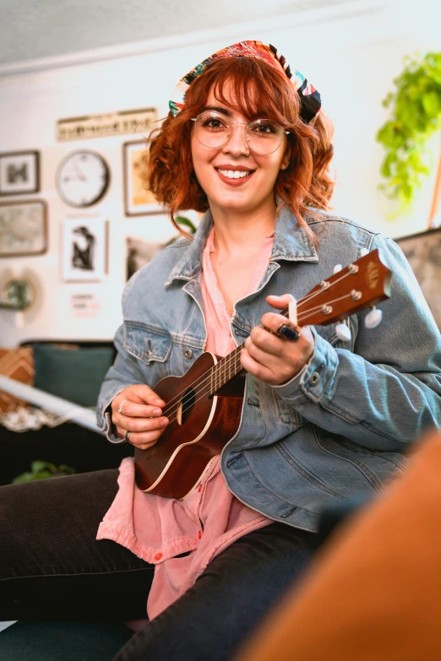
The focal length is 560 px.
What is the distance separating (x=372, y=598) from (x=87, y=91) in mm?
4245

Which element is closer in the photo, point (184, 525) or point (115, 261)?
point (184, 525)

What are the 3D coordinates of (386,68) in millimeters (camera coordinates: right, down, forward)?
(974, -1537, 3266)

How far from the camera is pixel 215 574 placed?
0.86 meters

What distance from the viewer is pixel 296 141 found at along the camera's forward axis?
50.2 inches

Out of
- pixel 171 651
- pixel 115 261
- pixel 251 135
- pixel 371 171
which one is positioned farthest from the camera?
pixel 115 261

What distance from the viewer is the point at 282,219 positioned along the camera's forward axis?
4.04ft

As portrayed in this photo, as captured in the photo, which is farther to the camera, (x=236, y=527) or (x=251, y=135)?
(x=251, y=135)

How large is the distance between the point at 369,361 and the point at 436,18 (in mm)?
2908

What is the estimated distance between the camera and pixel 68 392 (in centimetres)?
344

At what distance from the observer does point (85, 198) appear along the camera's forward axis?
407 cm

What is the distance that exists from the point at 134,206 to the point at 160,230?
0.27 metres

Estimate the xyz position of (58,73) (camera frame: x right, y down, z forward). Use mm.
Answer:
(-1174, -1864, 4039)

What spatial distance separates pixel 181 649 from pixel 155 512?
1.64 feet

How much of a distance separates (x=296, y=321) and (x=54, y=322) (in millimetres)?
3576

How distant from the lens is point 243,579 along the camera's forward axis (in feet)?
2.76

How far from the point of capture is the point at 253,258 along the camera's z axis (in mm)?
1290

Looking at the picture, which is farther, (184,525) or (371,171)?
(371,171)

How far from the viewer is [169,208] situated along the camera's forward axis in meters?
1.53

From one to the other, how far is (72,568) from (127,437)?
30 cm

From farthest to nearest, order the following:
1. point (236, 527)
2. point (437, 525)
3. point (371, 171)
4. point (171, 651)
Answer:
point (371, 171)
point (236, 527)
point (171, 651)
point (437, 525)

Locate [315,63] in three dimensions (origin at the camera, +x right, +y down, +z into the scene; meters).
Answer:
(0.59, -1.65, 3.45)

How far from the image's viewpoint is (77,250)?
4105 mm
